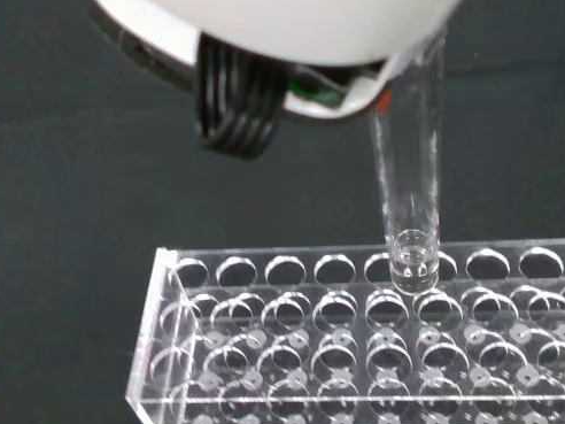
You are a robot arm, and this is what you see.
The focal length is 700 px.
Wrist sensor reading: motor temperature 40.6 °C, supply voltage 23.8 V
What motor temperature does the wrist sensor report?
40.6 °C
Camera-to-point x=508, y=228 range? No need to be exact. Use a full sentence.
The camera sees point x=508, y=228 at a depth of 42 centimetres.
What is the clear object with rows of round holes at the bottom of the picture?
A clear plastic test tube rack
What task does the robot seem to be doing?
Placing or removing a test tube
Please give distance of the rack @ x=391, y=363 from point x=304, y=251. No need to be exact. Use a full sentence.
Measured point to point, the rack @ x=391, y=363 and point x=304, y=251 are 7 centimetres apart.
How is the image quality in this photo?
The image is a little soft and grainy, with a dark background and bright reflections on the clear surfaces.
